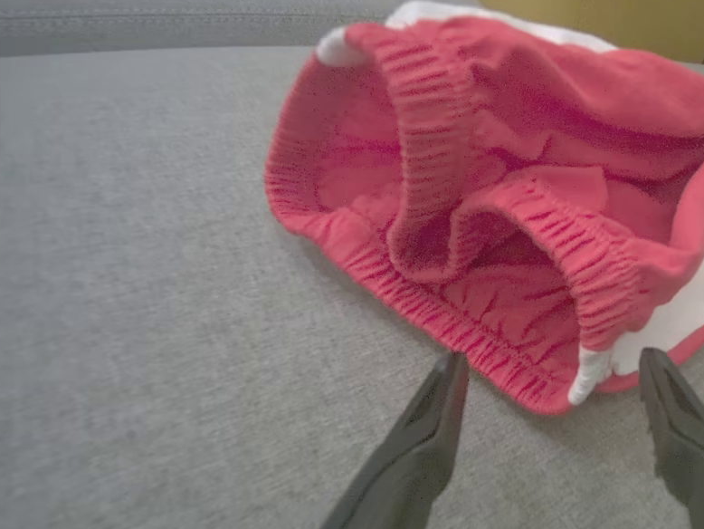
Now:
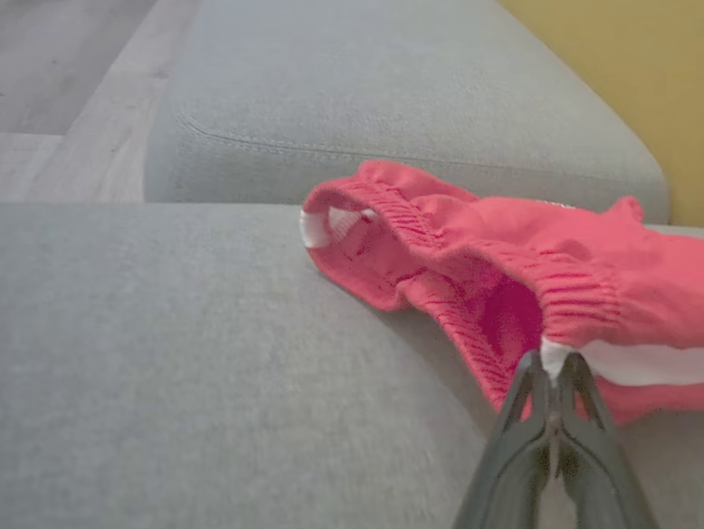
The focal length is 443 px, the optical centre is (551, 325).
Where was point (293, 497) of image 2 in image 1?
out of view
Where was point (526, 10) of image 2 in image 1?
out of view
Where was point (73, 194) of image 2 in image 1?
out of view
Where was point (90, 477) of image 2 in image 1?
out of view
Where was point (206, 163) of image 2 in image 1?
out of view
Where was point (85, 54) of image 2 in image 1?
out of view
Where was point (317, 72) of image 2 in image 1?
out of view
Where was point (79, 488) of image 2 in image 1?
out of view
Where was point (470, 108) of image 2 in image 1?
out of view
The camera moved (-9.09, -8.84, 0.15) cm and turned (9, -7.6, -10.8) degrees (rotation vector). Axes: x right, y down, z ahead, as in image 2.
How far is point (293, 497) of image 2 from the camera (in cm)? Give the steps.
Same point in image 1: out of view, so can't triangulate
Depth ≈ 13.5 cm
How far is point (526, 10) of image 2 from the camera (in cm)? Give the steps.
Same point in image 1: out of view, so can't triangulate
Depth ≈ 100.2 cm
